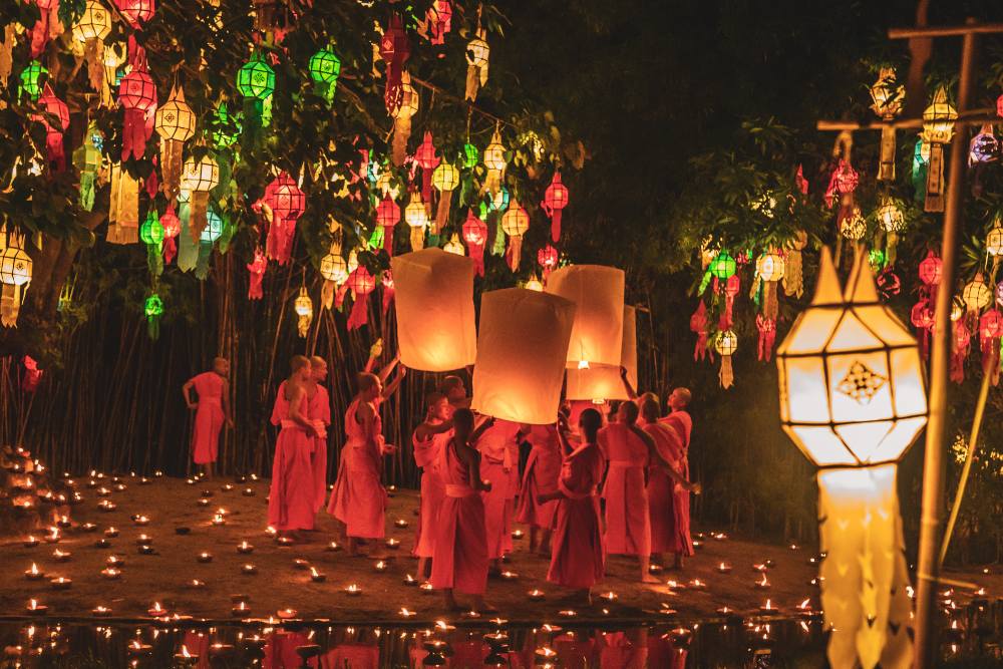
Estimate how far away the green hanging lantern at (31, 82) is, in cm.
624.6
